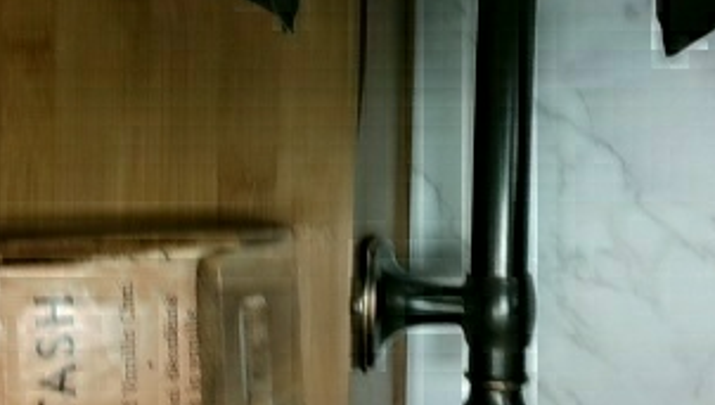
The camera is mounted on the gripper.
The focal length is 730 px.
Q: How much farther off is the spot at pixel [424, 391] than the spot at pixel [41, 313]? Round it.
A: 16cm
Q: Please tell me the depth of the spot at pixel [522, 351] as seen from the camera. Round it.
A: 28cm
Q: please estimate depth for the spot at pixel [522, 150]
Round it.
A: 28cm
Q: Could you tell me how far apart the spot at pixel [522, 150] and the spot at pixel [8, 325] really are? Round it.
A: 18cm
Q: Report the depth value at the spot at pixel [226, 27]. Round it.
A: 25cm
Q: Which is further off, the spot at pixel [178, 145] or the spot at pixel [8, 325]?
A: the spot at pixel [178, 145]
